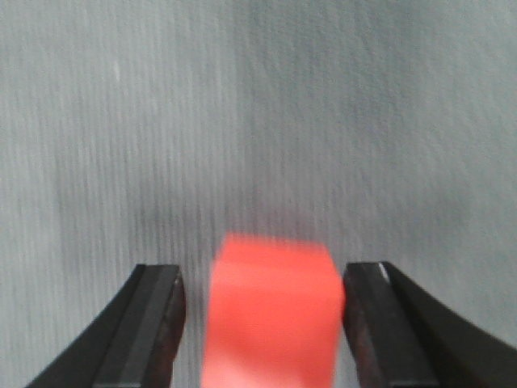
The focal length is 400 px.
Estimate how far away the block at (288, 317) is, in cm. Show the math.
Physical span: about 3.3 cm
Edge pixels: (208, 310), (339, 322)
Apparent span = sqrt((339 - 208)^2 + (322 - 310)^2) = 132 px
Depth = focal length * physical span / apparent span = 400 * 3.3 / 132 = 10.0 cm
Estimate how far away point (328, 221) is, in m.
0.129
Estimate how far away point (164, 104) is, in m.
0.128
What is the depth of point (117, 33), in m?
0.126
